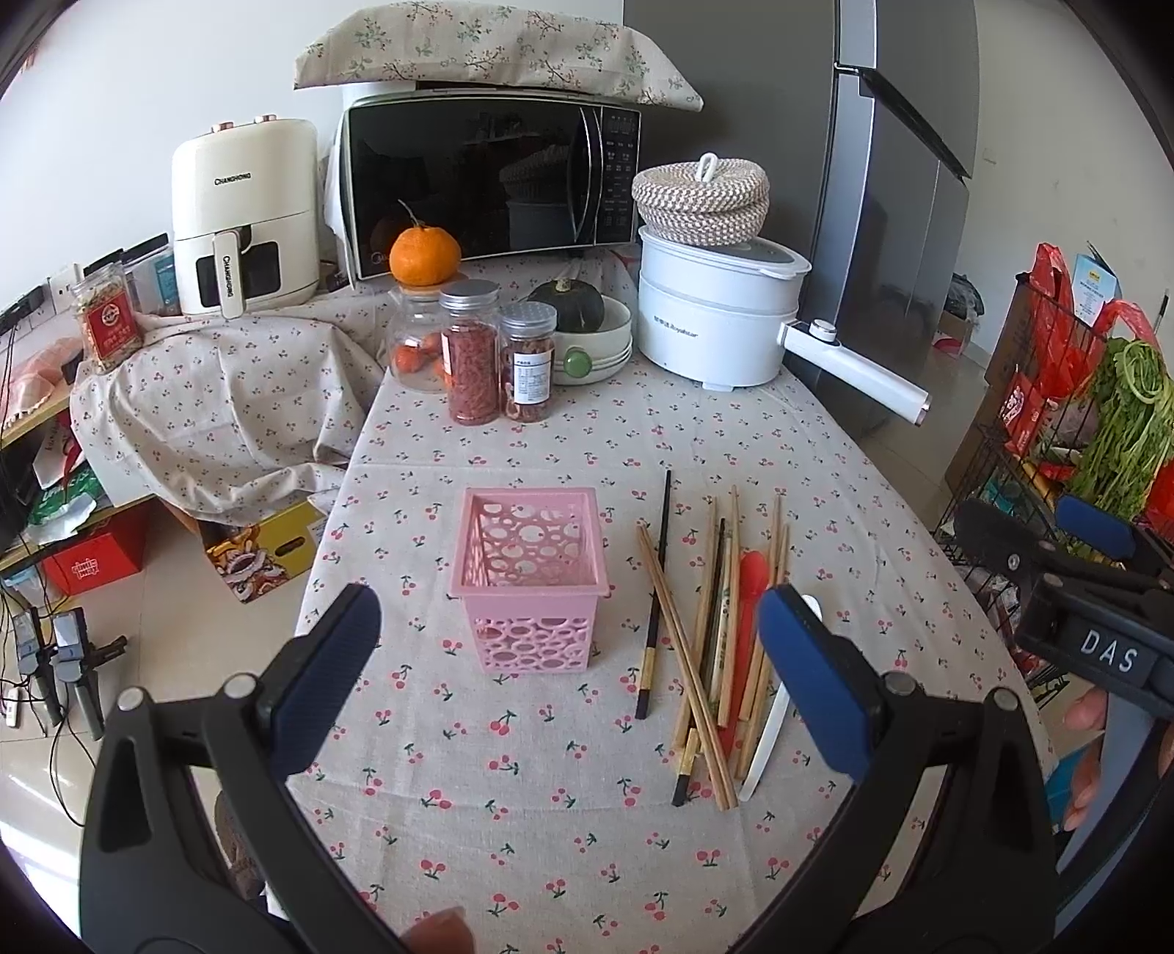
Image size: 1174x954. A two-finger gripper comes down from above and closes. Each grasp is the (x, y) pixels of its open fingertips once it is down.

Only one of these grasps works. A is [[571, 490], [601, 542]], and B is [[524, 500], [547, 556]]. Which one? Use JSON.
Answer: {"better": "B", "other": "finger_hits_object"}

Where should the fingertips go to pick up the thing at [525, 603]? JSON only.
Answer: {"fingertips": [[448, 629], [614, 604]]}

